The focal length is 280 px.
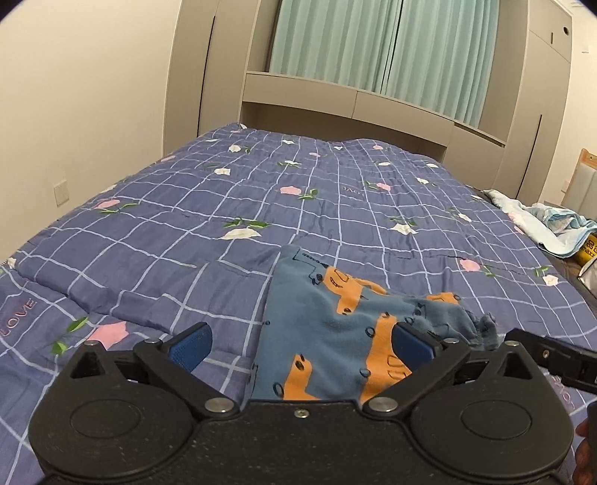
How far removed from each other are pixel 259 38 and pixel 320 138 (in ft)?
2.784

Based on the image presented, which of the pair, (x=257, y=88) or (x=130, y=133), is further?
(x=257, y=88)

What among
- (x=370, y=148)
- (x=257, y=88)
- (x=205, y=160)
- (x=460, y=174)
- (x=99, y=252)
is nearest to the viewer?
(x=99, y=252)

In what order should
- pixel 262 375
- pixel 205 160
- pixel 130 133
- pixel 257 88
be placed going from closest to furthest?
pixel 262 375 → pixel 205 160 → pixel 130 133 → pixel 257 88

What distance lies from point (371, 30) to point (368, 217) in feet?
6.550

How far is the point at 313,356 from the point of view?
0.189m

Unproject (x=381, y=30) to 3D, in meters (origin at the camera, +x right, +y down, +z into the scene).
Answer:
(0.607, -1.729, 1.537)

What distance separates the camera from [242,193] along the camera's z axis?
0.487m

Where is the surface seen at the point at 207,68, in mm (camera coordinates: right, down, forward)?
(-602, -1204, 1405)

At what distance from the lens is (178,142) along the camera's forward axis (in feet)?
5.491

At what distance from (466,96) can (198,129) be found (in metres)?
2.092

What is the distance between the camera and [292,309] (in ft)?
0.685

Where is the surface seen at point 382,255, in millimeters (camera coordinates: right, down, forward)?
(116, -2, 394)

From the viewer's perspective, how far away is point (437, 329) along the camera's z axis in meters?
0.213

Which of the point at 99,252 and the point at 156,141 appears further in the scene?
the point at 156,141

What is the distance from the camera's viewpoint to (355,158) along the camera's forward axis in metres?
0.953

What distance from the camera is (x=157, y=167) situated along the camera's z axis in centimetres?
59.0

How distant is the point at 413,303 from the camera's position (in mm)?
245

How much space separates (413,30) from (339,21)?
580 millimetres

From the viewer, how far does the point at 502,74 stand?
1.420 metres

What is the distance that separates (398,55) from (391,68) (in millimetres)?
139

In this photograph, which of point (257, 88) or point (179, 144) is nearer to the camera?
point (257, 88)

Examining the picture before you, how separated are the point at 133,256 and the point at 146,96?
1599 millimetres
